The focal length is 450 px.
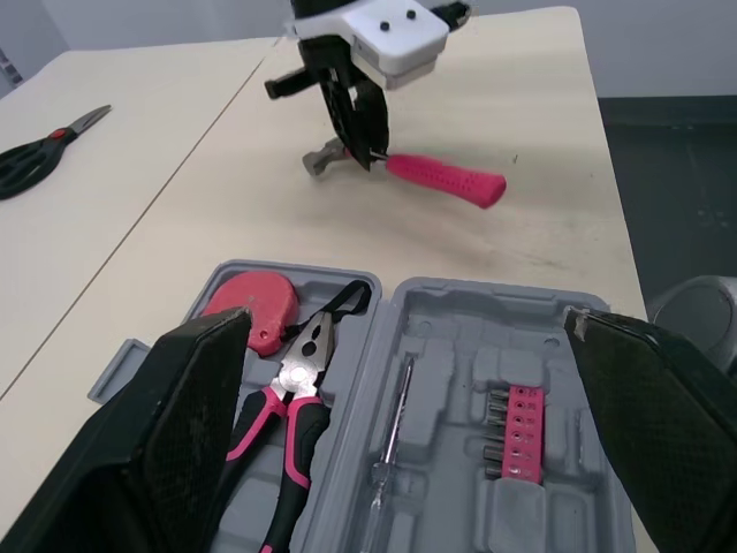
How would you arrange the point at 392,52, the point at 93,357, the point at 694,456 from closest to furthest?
the point at 694,456 < the point at 392,52 < the point at 93,357

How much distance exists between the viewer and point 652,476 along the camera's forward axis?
7.3 centimetres

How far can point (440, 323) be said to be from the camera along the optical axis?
0.883 feet

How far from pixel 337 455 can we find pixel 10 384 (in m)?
0.236

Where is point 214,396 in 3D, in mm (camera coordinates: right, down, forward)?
(-27, 20, 77)

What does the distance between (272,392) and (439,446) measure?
90mm

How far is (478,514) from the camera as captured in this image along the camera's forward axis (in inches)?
7.73

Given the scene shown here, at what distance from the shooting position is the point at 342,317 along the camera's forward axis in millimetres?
273

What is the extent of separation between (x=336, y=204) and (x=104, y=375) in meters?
0.202

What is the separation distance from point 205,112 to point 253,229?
239 millimetres

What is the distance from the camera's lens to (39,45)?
0.939m

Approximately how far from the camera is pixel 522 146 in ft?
1.261

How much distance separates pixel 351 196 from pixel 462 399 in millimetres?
199

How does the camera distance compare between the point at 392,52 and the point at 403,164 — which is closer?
the point at 392,52

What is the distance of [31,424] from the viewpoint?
27.3 cm

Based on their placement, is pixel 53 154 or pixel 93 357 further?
pixel 53 154

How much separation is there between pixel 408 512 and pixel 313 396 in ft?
0.240

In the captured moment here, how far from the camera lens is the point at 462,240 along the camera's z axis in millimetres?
323

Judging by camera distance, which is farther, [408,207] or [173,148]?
[173,148]

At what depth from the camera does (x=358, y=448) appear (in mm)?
215

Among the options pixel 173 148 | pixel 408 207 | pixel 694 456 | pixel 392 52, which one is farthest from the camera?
pixel 173 148

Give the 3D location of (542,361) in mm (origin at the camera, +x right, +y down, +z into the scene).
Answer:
(88, 44, 241)

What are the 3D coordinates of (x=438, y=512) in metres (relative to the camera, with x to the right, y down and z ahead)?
(0.028, 0.103, 0.201)
